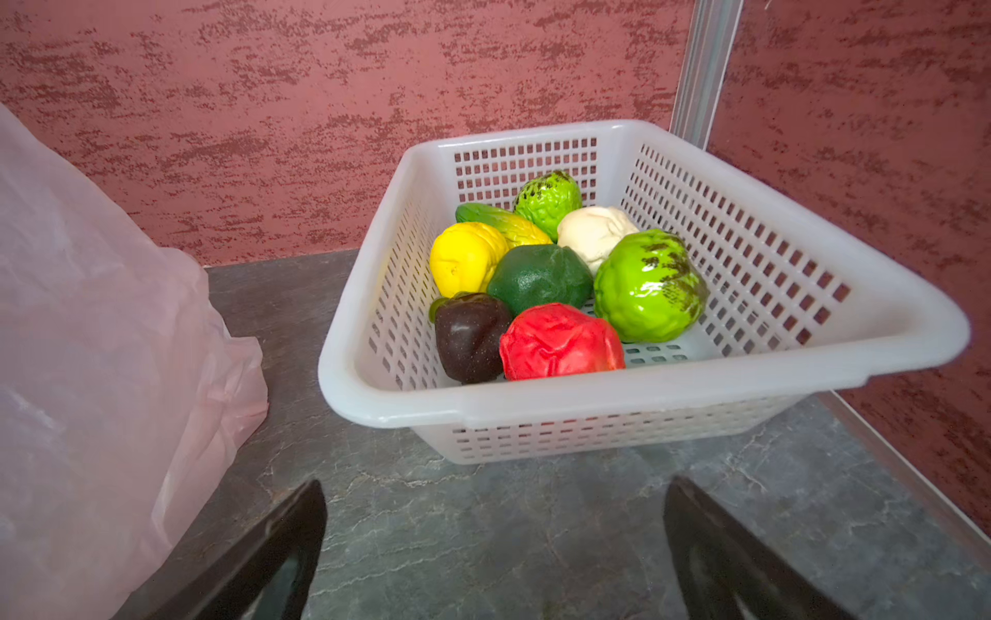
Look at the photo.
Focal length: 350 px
1. Of the left or right border of the picture, which does the bag seen at column 97, row 349 sit away from?
Right
2. If each half of the frame held a separate inventory, which half's inventory, right or left, would contain the bag seen at column 97, row 349?
Left
